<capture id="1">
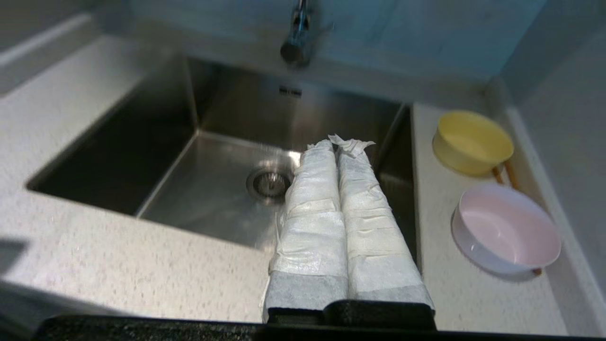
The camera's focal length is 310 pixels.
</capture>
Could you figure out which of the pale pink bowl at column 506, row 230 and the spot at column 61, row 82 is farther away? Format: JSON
{"estimate": "spot at column 61, row 82"}
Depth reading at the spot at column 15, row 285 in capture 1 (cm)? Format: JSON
{"estimate_cm": 30.2}
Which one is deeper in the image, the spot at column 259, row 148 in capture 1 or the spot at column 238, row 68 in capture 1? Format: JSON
{"estimate": "spot at column 259, row 148 in capture 1"}
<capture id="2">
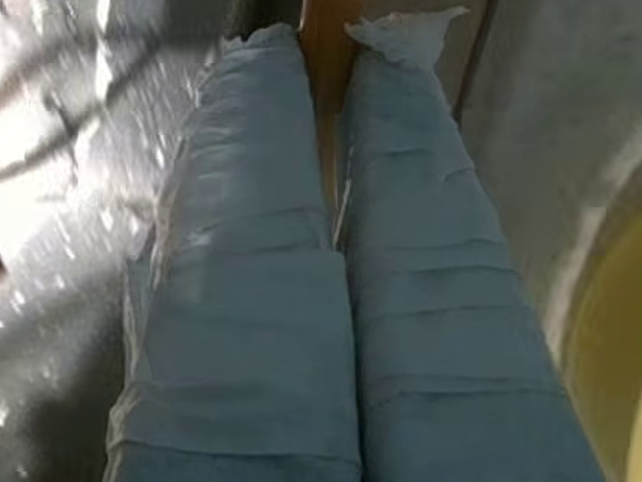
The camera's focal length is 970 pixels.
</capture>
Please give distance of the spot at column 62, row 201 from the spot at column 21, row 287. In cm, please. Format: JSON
{"estimate_cm": 4.2}
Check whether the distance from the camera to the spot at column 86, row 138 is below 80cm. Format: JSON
{"estimate": true}
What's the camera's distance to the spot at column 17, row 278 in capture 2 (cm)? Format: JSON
{"estimate_cm": 42.0}
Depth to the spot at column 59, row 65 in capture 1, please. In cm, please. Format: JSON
{"estimate_cm": 55.4}
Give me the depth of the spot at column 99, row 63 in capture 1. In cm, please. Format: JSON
{"estimate_cm": 57.2}
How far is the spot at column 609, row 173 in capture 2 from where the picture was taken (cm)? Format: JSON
{"estimate_cm": 24.2}
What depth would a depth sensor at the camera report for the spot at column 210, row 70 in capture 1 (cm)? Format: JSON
{"estimate_cm": 67.3}
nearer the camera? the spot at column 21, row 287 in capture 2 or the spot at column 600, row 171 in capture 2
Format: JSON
{"estimate": "spot at column 600, row 171 in capture 2"}
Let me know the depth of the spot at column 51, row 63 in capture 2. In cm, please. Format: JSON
{"estimate_cm": 40.6}
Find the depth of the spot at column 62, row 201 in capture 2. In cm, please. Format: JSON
{"estimate_cm": 41.9}
